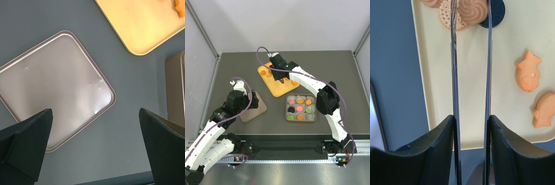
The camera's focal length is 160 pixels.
Does the ray from the fingers go within 3 cm of the black disc at pixel 497,12? no
What is the Euclidean distance from the gripper fingertips to the lattice round at pixel 445,17? I need it in centimetres. No need to be exact. Answer in a sentence. The lattice round at pixel 445,17 is located 16 cm from the end effector's fingertips.
gripper pushed 10 cm where it points... still short of the black disc at pixel 497,12? yes
Distance, please: fingertips to the tan swirl cookie at pixel 472,10. I need it in centimetres. No need to be exact. Answer in a sentence. The tan swirl cookie at pixel 472,10 is located 16 cm from the end effector's fingertips.
